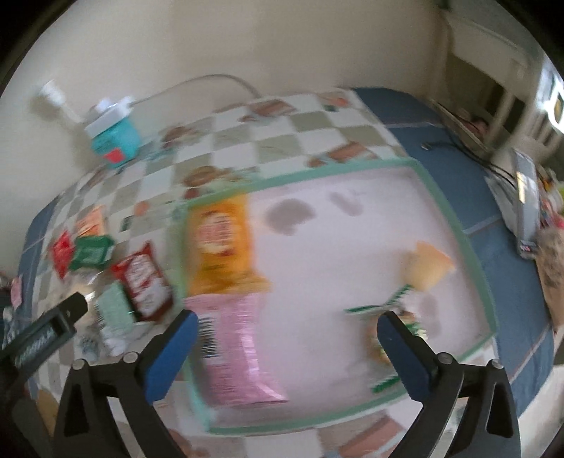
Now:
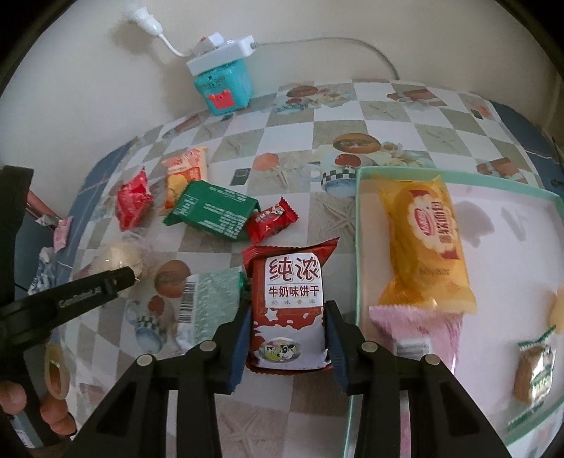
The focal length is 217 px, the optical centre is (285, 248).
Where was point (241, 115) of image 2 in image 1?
[130, 166]
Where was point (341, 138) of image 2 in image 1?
[190, 175]
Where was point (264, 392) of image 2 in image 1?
hidden
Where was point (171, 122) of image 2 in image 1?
[84, 177]
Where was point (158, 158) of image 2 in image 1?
[76, 214]
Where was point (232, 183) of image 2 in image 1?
[121, 230]
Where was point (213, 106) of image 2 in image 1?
[109, 162]
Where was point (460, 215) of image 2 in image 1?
[276, 213]
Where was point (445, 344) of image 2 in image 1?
[230, 315]
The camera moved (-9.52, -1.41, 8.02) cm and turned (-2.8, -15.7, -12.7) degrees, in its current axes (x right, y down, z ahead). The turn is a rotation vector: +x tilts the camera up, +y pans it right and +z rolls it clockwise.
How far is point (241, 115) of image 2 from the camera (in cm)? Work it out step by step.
In image 1: (130, 166)
Lens distortion: too large to triangulate
Estimated depth: about 30.2 cm
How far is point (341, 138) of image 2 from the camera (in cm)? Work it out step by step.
In image 1: (190, 175)
Lens distortion: too large to triangulate
Estimated depth: about 22.1 cm
